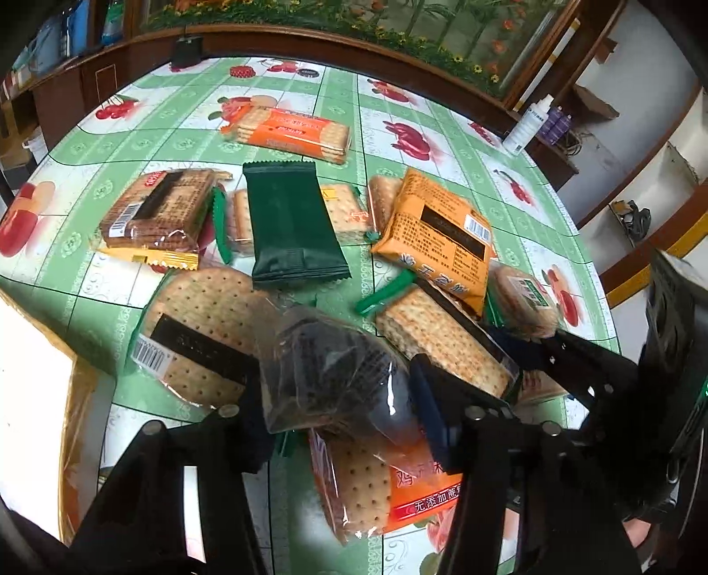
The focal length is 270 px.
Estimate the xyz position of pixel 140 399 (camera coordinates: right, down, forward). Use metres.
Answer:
(-0.109, 0.055, 0.101)

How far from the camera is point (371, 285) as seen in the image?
177 mm

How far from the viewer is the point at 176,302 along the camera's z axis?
11.6 cm

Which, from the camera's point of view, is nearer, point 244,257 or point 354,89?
point 244,257

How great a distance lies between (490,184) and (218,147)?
0.333 m

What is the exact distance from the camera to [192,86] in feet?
0.800

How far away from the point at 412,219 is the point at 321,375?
123 mm

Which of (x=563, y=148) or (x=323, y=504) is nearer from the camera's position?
(x=323, y=504)

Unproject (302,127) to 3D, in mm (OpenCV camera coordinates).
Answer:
(-44, -148, 211)

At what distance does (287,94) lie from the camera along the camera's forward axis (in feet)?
0.918

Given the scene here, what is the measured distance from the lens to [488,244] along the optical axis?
0.611ft

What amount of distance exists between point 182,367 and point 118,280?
0.081 metres

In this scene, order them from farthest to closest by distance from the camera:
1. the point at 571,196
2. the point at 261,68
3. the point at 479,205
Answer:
the point at 571,196
the point at 261,68
the point at 479,205

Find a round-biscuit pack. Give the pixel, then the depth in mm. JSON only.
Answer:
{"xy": [199, 327], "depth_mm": 115}

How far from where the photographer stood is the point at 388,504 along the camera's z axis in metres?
0.100

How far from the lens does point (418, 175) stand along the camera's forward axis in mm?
175

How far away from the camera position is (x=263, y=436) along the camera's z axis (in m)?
0.072

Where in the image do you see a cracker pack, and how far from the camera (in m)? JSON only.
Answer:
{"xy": [343, 208], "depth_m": 0.175}

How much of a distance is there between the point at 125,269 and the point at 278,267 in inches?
4.16

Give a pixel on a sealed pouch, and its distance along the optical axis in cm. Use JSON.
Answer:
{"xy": [292, 226], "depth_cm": 14.6}
